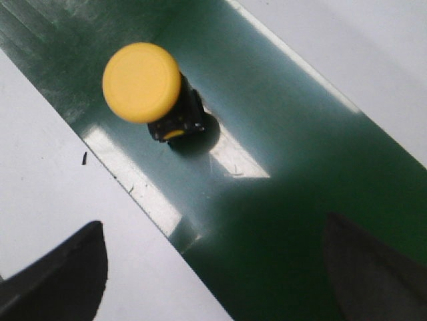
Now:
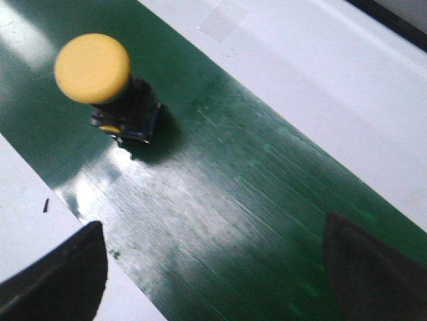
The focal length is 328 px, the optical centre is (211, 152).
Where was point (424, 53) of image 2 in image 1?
out of view
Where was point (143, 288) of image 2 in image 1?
[177, 246]
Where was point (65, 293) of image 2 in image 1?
on the gripper
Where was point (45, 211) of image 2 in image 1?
[83, 164]
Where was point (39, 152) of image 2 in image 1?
[77, 112]
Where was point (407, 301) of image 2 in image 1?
on the gripper
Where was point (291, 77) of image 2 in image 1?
[336, 33]
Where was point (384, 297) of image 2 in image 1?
on the gripper
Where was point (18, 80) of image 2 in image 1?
[53, 36]
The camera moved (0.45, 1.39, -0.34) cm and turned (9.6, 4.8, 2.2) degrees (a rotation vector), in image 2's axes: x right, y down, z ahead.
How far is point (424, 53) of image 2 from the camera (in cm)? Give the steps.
Match in image 1: out of view, so can't triangulate
Depth ≈ 31.5 cm
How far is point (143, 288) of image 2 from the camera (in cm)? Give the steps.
Match in image 1: (177, 246)
Lens distortion: small
With the camera's turn undone = (177, 246) rotated by (-9.6, -4.8, -2.2) degrees = (151, 313)
Shift in y = 313 - 288 = 25 px
Pixels from centre = 313 - 152 = 161 px
Depth = (focal length * move down - pixels from centre * move ahead) / shift = (328 * 1.39 - 161 * (-0.34)) / 25 = (455.92 - (-54.74)) / 25 = 510.66 / 25 = 20.4 cm
